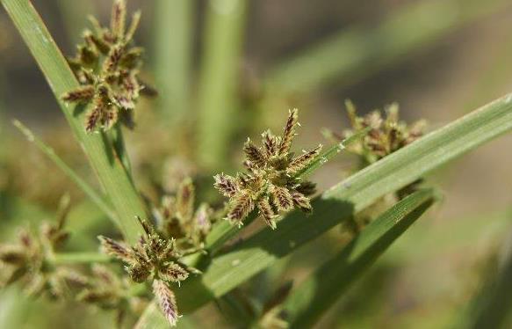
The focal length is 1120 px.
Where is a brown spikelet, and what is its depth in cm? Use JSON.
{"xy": [289, 132], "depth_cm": 11.4}
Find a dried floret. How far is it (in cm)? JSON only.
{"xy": [269, 178], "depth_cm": 11.5}
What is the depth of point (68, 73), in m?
0.124
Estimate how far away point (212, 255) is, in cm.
12.5
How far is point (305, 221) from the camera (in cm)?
12.4
